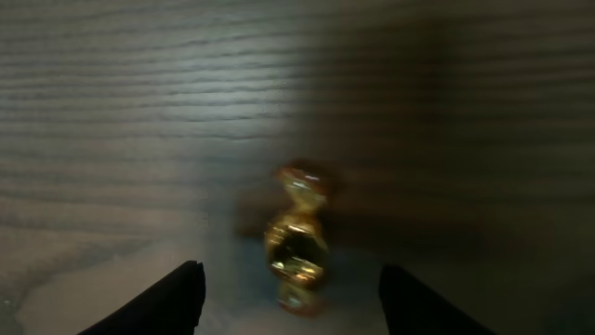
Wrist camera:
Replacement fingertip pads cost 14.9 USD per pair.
**Is the point at (420,221) out past 200 mm from the camera? (yes/no)**
No

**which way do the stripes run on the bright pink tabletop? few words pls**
Surface is dark, not pink; roughly horizontal.

**Give me the range from the camera to the point at (166,170). [mm]**
About 110 mm

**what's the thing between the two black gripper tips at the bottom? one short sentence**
It looks like a candy in a shiny gold twist wrapper.

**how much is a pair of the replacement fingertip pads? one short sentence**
A pair costs 14.9 USD.

**Can you tell how far the loose gold candy near (297,244) is from the camera? [mm]**
About 106 mm

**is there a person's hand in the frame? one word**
No

